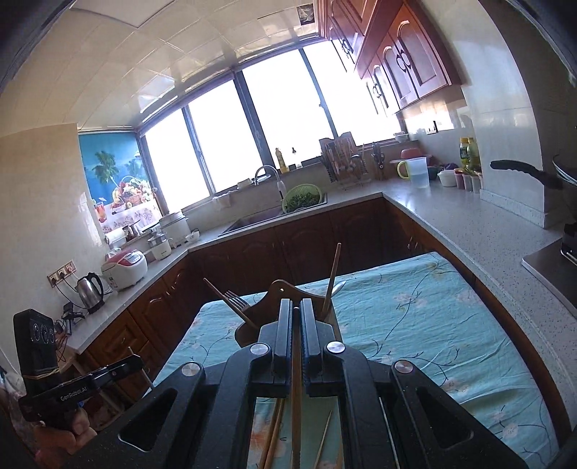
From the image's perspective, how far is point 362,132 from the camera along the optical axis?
1.724 m

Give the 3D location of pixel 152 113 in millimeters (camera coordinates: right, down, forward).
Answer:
(-1595, -1507, 1796)

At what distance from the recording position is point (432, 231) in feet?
1.977

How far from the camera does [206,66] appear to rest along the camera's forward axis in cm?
142.2

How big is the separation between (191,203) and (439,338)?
2.419m

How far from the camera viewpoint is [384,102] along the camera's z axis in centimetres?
122.3

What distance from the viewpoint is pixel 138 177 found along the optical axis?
74.71 inches

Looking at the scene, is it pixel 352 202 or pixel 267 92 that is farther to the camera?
pixel 267 92

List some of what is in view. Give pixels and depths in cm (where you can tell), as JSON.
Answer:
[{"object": "U-shaped kitchen counter", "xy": [451, 217], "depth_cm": 60.5}, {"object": "wooden chopstick", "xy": [296, 390]}]

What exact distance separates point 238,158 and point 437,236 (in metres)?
1.903

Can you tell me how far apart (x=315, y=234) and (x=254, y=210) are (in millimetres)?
773

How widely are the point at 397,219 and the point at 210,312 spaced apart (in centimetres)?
96.8

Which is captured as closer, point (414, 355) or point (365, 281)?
point (414, 355)

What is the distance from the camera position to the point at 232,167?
202.5 cm

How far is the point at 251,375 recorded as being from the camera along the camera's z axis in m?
0.065

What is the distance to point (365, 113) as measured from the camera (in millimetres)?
1652

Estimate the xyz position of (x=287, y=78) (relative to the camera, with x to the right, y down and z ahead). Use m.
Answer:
(-0.053, -1.554, 1.622)

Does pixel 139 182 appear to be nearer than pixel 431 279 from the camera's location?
No
